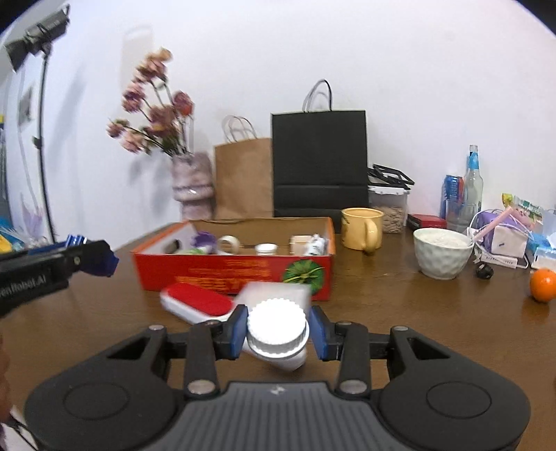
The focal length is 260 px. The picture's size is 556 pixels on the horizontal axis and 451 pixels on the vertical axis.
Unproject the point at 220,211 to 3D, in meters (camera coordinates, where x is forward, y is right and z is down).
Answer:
(0.810, -0.186, -0.125)

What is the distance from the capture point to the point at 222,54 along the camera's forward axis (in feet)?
2.21

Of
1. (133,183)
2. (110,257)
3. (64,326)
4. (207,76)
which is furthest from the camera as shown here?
(133,183)

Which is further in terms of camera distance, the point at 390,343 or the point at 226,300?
the point at 226,300

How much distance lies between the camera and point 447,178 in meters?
0.61

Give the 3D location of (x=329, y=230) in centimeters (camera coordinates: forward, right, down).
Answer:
(46.4, 9.2, -3.6)

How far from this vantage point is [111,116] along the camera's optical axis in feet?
2.82

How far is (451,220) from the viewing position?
55.7cm

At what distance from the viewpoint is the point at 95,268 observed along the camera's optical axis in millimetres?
143

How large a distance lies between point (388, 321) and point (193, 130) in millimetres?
836

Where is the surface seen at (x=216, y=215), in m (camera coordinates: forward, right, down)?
(0.821, -0.203, -0.111)

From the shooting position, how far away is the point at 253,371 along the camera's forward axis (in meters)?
0.24

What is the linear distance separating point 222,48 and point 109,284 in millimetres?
805

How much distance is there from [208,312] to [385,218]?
1.716 feet

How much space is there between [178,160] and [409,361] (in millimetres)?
799

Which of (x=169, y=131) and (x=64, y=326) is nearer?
(x=64, y=326)

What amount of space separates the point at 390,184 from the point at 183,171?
593 mm

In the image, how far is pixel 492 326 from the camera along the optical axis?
0.25 meters

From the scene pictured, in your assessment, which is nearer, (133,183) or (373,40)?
(373,40)

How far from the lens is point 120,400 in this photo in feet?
0.14

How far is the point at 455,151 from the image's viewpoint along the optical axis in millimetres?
604

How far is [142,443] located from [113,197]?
1.25 m

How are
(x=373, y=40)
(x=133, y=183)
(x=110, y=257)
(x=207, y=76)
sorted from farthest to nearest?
(x=133, y=183), (x=207, y=76), (x=373, y=40), (x=110, y=257)
